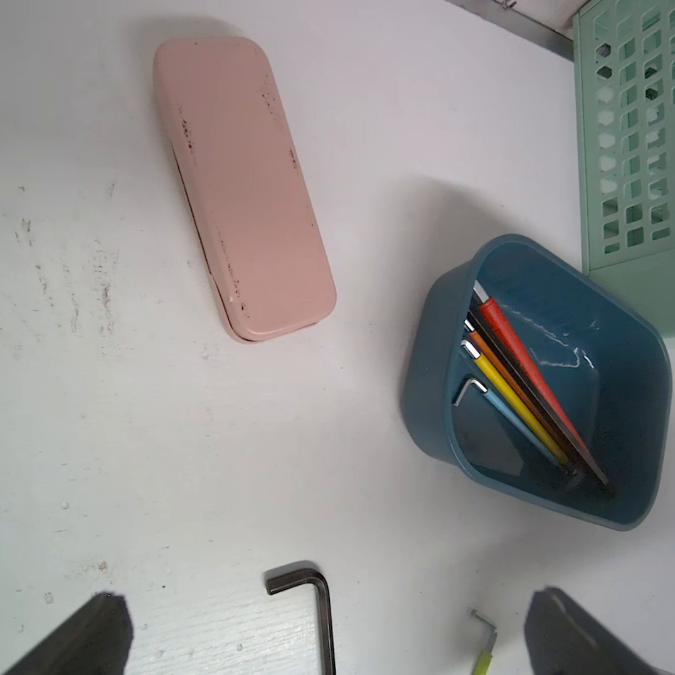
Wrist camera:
(1) From the wrist cam's point of view, where is the pink case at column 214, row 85 relative to the gripper's aim, horizontally and vertically, in centimeters?
Solution: left by 6.6; up by 11.6
(2) What's the approach distance from the fingertips to the pink case, in centimeters?
Solution: 22.3
(3) Say how the jaws should travel, in their own frame, to arrive at the green organiser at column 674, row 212. [centimeters]
Solution: right by 29.5; up by 3.8; forward by 31.8
(4) The hex key, left or right of the fingertips, and how much, in centimeters?
Solution: left by 1.9
(5) Estimate how far from the lens the hex key is. [centimeters]
Solution: 27.8
